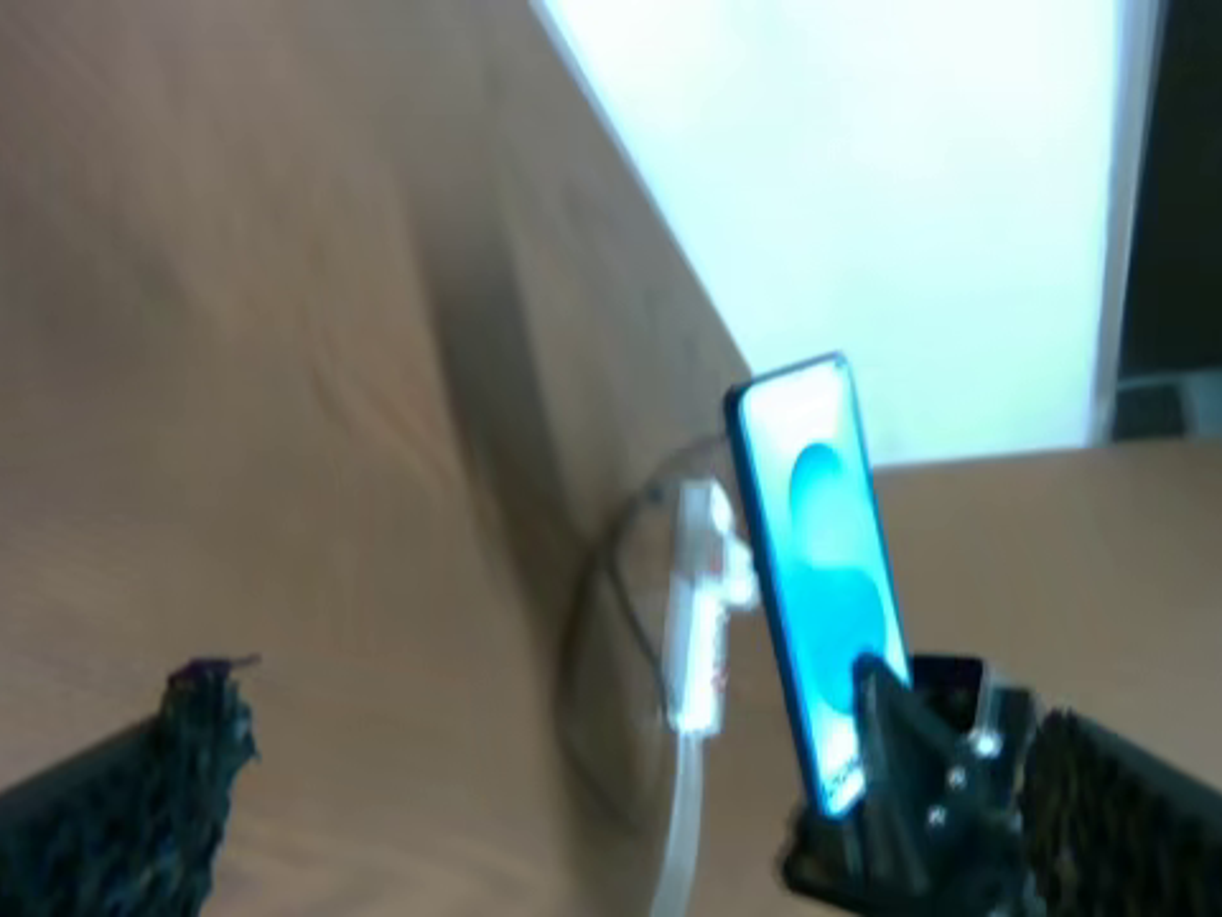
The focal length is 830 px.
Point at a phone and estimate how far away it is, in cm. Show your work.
Location: (790, 411)
Edges: (783, 370), (865, 779)
Span in pixels = sqrt((865 - 783)**2 + (779 - 370)**2) = 417 px
Actual span ~ 15.3 cm
Distance = focal length * actual span / span in pixels = 830 * 15.3 / 417 = 30.5 cm
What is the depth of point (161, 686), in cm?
27.4
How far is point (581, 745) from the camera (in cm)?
53.2
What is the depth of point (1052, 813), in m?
0.09
